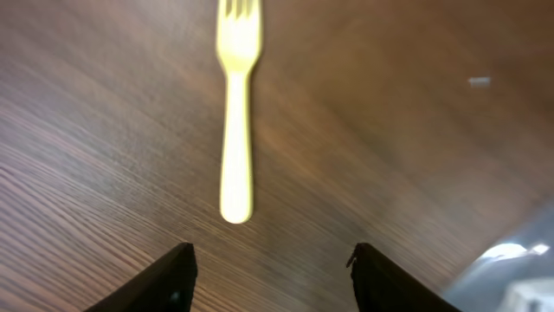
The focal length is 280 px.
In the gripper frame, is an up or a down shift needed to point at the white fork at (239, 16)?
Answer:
Up.
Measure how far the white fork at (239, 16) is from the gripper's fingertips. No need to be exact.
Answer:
About 14 centimetres.
